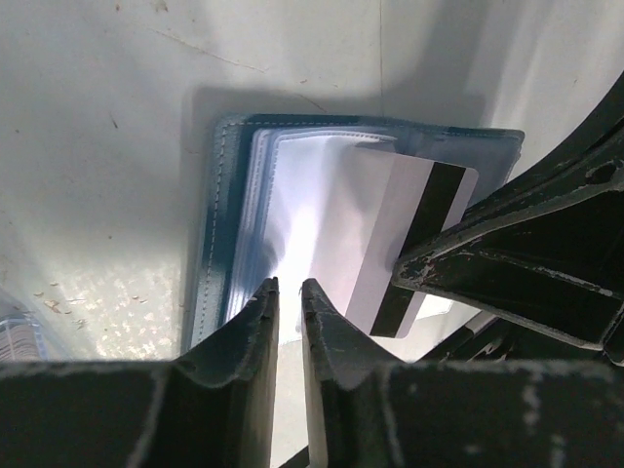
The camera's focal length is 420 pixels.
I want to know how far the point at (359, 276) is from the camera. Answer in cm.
The depth is 18 cm.
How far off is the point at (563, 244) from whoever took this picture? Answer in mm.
It's roughly 159 mm from the lens.
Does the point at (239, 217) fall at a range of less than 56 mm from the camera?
No.
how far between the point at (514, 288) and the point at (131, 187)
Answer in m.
Close to 0.14 m.
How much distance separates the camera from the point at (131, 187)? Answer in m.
It's 0.11 m away.
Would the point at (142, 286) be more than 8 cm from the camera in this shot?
Yes.
